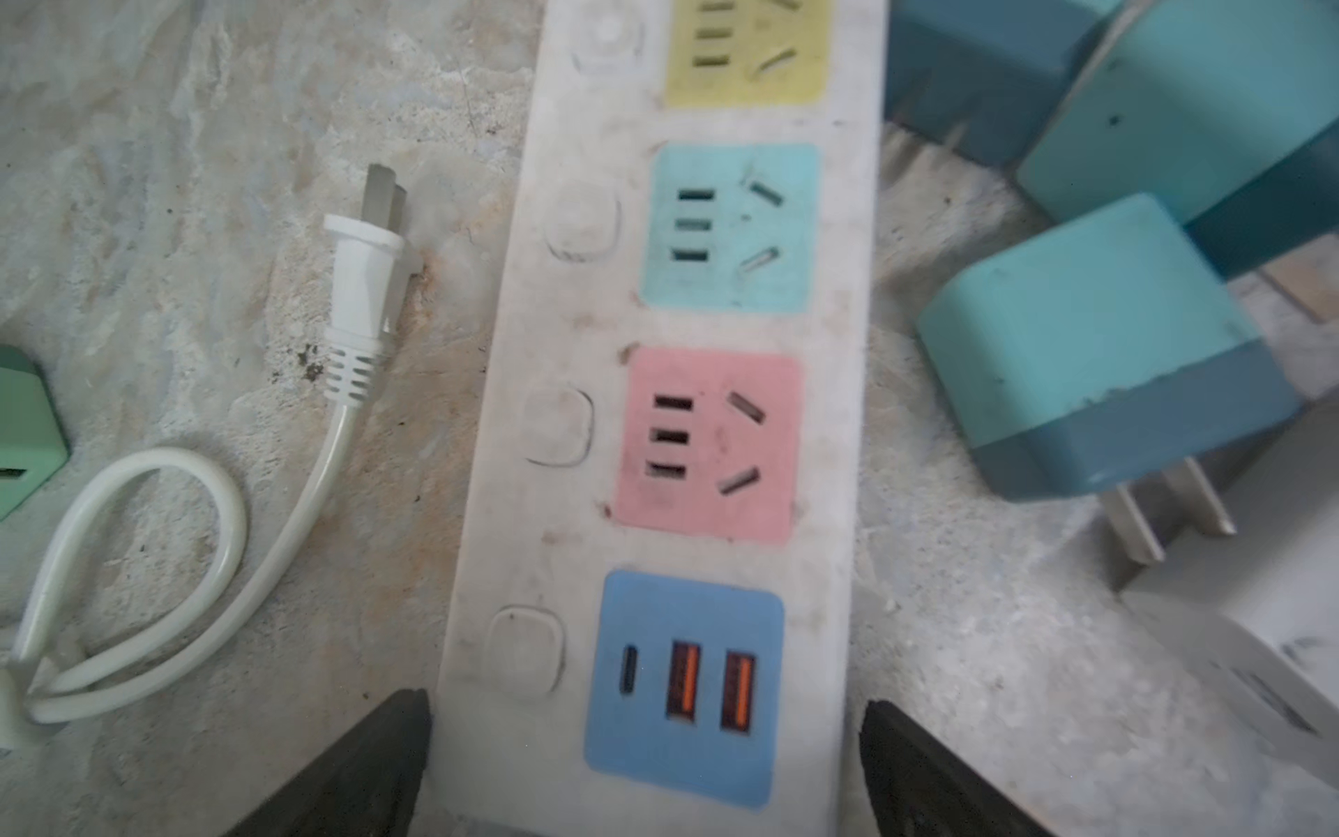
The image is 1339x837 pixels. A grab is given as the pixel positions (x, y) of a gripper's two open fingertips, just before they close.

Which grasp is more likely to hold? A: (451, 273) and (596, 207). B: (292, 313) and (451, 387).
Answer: B

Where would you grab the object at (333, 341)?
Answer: [[318, 291], [441, 359]]

